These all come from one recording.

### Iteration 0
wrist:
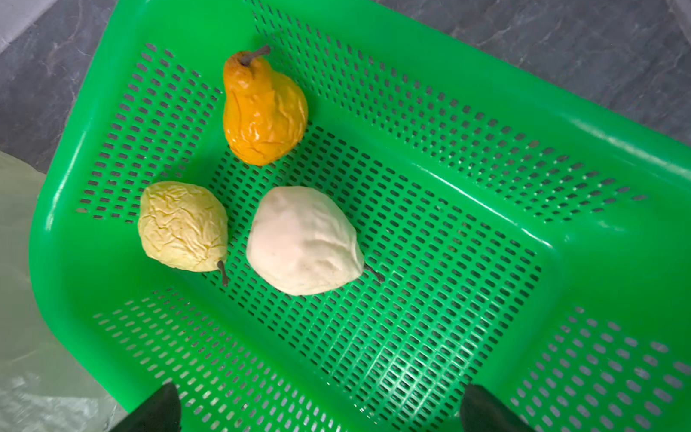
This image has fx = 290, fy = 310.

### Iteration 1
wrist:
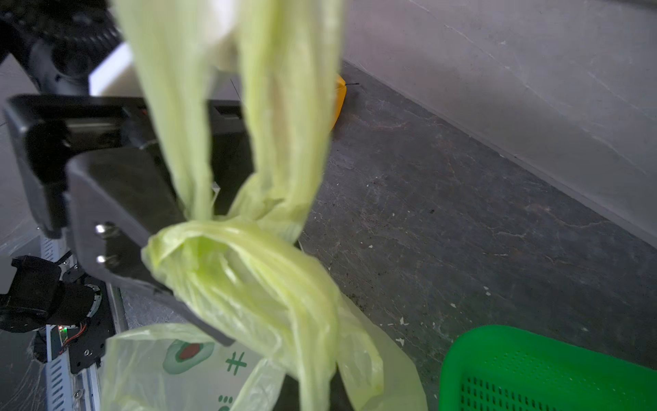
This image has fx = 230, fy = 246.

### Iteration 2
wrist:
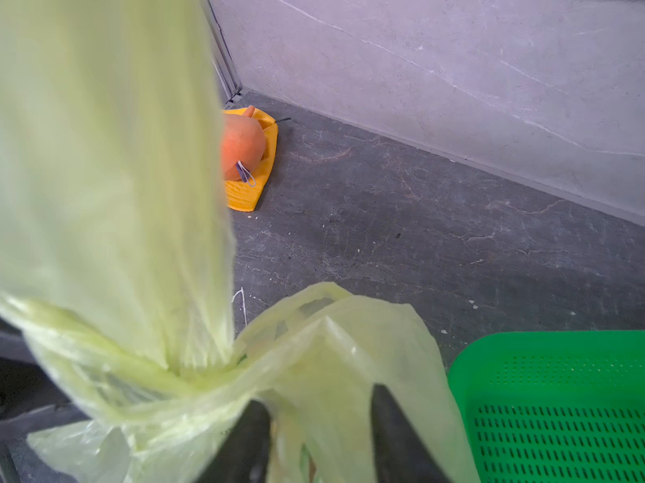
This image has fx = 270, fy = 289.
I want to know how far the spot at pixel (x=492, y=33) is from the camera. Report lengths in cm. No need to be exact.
33

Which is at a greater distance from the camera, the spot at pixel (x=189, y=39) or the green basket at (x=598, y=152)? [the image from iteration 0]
spot at pixel (x=189, y=39)

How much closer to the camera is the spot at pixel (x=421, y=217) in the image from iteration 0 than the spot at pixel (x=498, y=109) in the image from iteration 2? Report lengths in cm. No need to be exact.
16

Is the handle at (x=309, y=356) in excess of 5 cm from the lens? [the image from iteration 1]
Yes

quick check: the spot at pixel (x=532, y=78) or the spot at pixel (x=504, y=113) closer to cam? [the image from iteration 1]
spot at pixel (x=532, y=78)

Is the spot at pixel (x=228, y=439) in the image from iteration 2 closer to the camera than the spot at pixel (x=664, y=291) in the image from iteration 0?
Yes

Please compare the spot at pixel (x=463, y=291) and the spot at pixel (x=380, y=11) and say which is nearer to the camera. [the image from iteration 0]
spot at pixel (x=380, y=11)

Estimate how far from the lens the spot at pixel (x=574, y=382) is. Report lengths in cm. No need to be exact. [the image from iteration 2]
27

